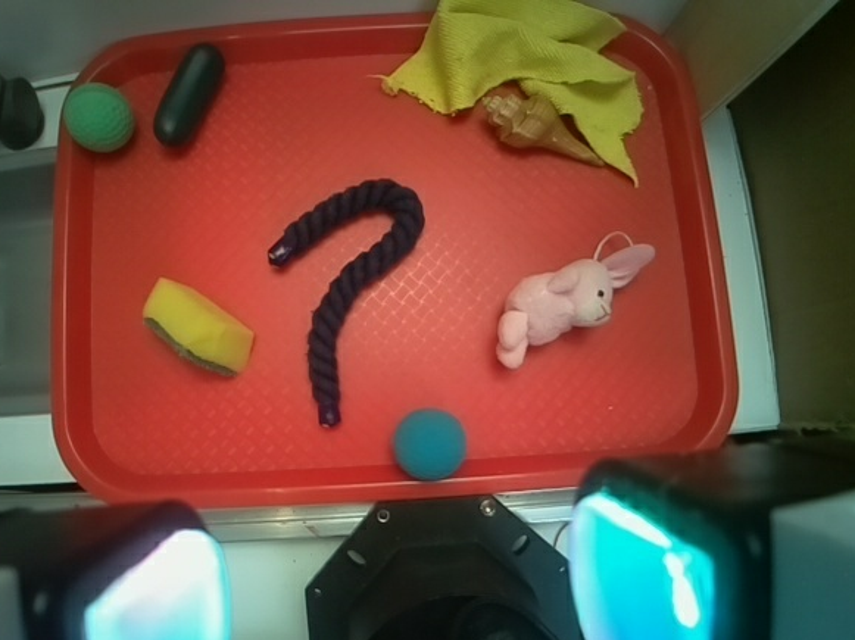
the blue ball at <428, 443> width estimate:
0.040 m
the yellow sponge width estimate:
0.034 m
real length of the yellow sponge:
0.066 m
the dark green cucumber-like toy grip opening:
0.028 m
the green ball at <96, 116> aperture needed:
0.041 m
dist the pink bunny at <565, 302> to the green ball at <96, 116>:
0.297 m
